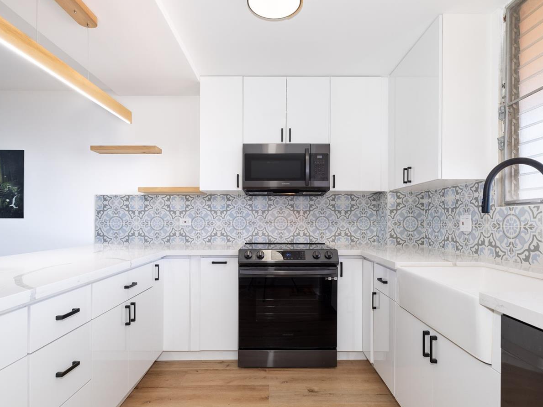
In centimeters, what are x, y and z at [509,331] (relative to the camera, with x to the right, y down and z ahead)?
(70, 38, 87)

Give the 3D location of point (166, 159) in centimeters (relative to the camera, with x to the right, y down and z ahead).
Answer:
(-103, -42, 305)

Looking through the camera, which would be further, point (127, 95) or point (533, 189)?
point (127, 95)

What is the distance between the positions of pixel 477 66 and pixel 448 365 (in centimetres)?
169

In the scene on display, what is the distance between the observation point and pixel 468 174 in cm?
180

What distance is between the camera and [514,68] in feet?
5.66

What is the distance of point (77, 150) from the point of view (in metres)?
3.06

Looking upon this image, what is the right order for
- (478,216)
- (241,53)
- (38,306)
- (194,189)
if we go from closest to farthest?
1. (38,306)
2. (478,216)
3. (241,53)
4. (194,189)

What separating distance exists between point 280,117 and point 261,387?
2.10 metres

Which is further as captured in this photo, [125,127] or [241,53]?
[125,127]

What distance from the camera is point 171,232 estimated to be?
3023 millimetres

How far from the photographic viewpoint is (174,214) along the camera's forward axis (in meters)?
3.03

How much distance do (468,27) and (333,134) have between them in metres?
1.15

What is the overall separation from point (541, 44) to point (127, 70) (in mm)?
2704

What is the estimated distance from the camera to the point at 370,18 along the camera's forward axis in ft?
6.12

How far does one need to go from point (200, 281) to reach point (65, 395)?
1233 mm

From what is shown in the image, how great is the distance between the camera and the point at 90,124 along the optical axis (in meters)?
3.06

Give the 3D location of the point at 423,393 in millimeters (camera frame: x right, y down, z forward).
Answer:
(733, 919, 1420)

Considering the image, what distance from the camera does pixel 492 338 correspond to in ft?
3.06

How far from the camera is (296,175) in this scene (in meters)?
2.55

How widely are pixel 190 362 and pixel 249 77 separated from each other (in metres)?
2.43

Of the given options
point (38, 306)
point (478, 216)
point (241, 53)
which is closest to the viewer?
point (38, 306)

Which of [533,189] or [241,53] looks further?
[241,53]
